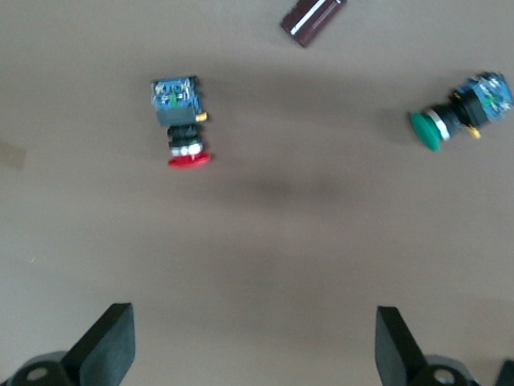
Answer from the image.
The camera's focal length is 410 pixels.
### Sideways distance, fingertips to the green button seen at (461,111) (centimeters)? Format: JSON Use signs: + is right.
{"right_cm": 16.1}

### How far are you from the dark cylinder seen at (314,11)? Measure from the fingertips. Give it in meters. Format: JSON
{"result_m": 0.241}

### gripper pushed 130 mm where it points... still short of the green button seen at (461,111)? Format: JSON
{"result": true}

